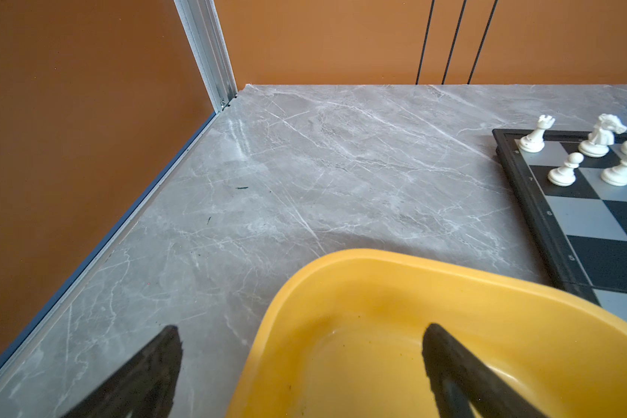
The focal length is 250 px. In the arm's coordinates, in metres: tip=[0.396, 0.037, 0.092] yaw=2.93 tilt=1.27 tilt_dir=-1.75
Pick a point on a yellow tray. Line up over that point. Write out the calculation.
Yellow tray: at (335, 364)
Spot straight below the gripper: (311, 386)
Error right in the picture ≈ 0.015 m
Error up in the picture ≈ 0.010 m
Picture right, in the arm's axes = (cos(yaw), sin(yaw)) = (cos(2.93), sin(2.93)) = (-0.978, 0.210)
Picture up, in the arm's axes = (-sin(yaw), cos(yaw)) = (-0.210, -0.978)
Move = error right × picture right + error up × picture up = 0.015 × (-0.978, 0.210) + 0.010 × (-0.210, -0.978) = (-0.017, -0.007) m
Target = tip + move = (0.396, 0.037) + (-0.017, -0.007) = (0.379, 0.030) m
Distance to move = √((-0.017)² + (-0.007)²) = 0.018 m
Lined up to begin with (within 0.02 m)? 0.018 < 0.02, so yes
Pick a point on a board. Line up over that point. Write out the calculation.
Board: at (599, 225)
Spot straight below the gripper: (311, 386)
Error right in the picture ≈ 0.203 m
Error up in the picture ≈ 0.077 m
Picture right, in the arm's axes = (cos(yaw), sin(yaw)) = (cos(2.93), sin(2.93)) = (-0.978, 0.210)
Picture up, in the arm's axes = (-sin(yaw), cos(yaw)) = (-0.210, -0.978)
Move = error right × picture right + error up × picture up = 0.203 × (-0.978, 0.210) + 0.077 × (-0.210, -0.978) = (-0.215, -0.033) m
Target = tip + move = (0.396, 0.037) + (-0.215, -0.033) = (0.181, 0.004) m
Distance to move = √((-0.215)² + (-0.033)²) = 0.218 m
Lined up to begin with (within 0.02 m)? 0.218 ≥ 0.02, so no
